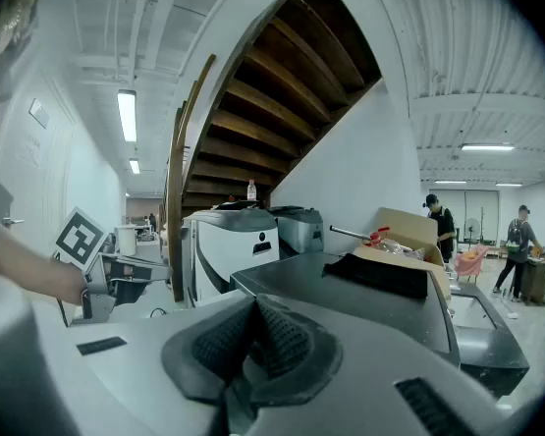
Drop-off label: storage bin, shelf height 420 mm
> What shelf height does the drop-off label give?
420 mm
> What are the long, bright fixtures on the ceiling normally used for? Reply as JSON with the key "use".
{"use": "lighting the room"}
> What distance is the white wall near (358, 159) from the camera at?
In this image, the depth of the white wall near (358, 159) is roughly 4.5ft.
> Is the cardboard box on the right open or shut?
The cardboard box is open.
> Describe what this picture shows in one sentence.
A wide-angle view of a white-walled indoor workspace with a wooden staircase overhead, grey and black equipment in front, a cardboard box, and people standing in the background.
